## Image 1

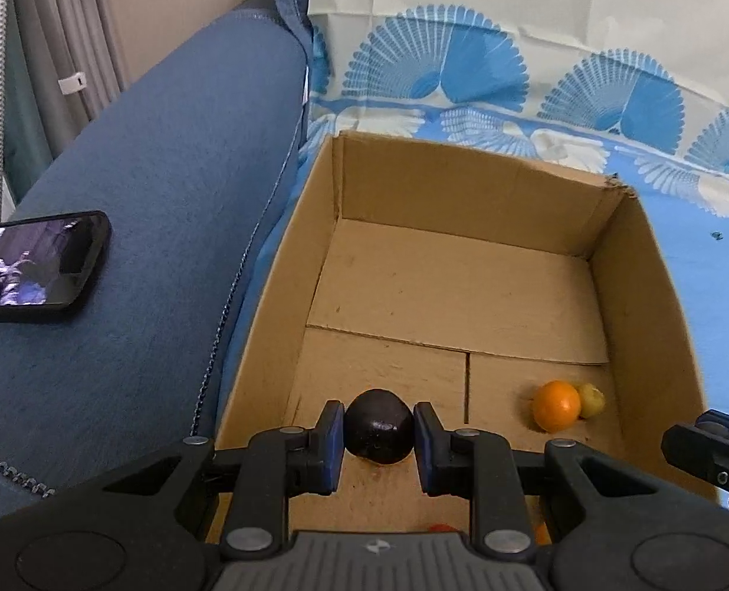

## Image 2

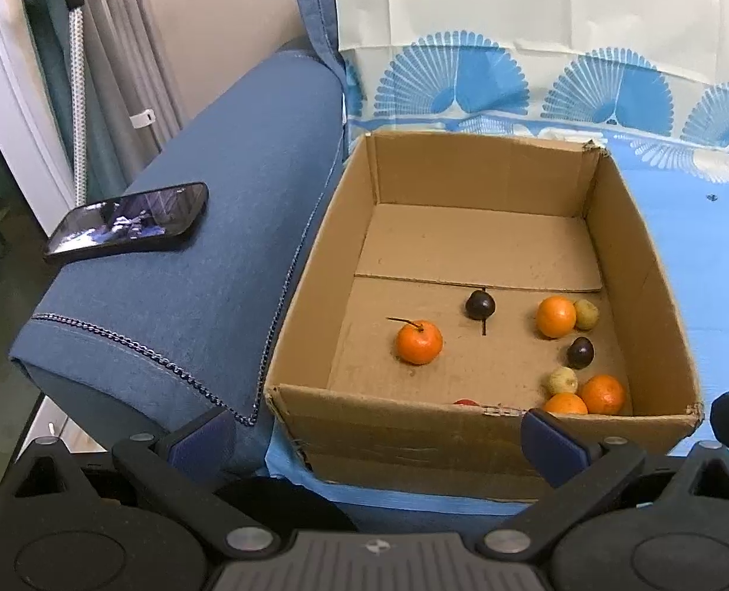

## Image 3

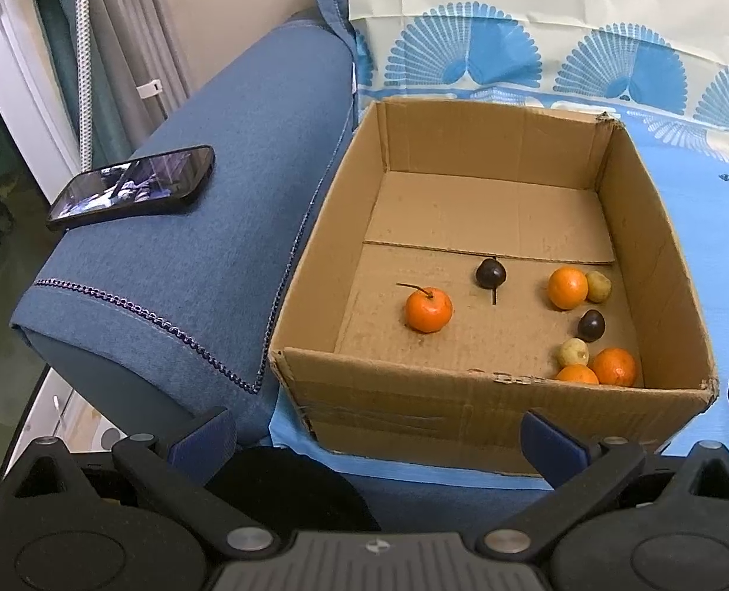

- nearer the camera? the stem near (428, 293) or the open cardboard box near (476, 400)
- the open cardboard box
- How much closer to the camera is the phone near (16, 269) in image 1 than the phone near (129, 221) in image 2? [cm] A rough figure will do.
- 13 cm
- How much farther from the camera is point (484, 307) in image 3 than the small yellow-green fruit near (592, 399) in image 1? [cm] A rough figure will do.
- 9 cm
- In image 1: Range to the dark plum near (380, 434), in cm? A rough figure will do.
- 13 cm
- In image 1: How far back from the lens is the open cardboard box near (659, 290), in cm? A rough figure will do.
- 28 cm
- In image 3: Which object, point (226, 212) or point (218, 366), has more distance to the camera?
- point (226, 212)
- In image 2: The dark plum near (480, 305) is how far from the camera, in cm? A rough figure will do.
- 40 cm
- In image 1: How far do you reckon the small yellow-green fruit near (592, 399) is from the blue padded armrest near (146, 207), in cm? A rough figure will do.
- 36 cm
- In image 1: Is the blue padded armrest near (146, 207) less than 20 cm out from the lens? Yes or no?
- no
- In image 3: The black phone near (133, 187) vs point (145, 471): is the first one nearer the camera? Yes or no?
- no
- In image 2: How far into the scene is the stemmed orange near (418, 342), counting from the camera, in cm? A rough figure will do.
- 36 cm
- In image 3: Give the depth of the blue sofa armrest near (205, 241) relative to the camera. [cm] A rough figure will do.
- 32 cm
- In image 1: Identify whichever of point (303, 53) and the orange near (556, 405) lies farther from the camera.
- point (303, 53)
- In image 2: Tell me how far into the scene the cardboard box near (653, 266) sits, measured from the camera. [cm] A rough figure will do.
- 30 cm
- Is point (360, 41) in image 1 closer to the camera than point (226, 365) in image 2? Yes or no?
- no
